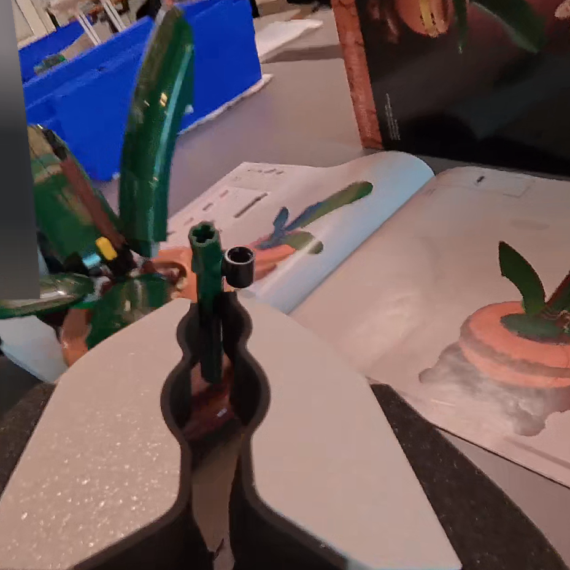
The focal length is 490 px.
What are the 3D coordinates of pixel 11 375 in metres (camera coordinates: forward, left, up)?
(0.320, 0.194, -0.065)

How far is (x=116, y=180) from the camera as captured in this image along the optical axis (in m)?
0.586

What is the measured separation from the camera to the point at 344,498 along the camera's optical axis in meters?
0.071

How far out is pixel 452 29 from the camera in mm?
314

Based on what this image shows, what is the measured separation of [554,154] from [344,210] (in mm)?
116

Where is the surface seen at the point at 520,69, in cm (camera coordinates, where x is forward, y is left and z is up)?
(29.8, -12.0, 11.0)

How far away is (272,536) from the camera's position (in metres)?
0.065

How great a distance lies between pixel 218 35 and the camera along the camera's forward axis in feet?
2.042

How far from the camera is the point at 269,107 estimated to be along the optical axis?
60.0cm

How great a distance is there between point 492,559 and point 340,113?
48.9cm

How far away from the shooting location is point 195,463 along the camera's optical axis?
21.7 centimetres

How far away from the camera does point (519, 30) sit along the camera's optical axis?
0.286 m

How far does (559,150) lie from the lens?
0.306 m

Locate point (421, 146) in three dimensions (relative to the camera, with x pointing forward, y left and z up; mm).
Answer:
(382, -91, 94)

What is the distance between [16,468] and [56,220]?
0.477 ft
